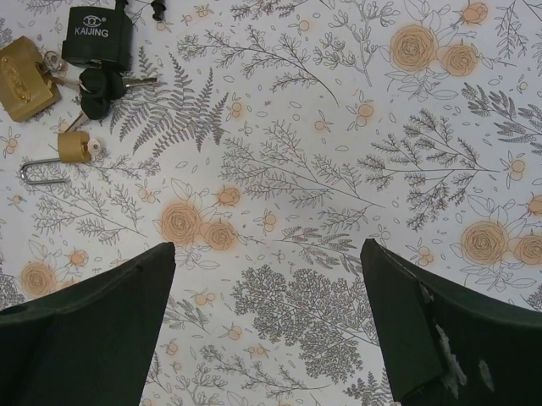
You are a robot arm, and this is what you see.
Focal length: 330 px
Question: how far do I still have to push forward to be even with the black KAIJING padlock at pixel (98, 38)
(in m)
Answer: 0.219 metres.

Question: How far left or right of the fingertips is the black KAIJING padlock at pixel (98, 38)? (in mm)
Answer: Left by 152 millimetres.

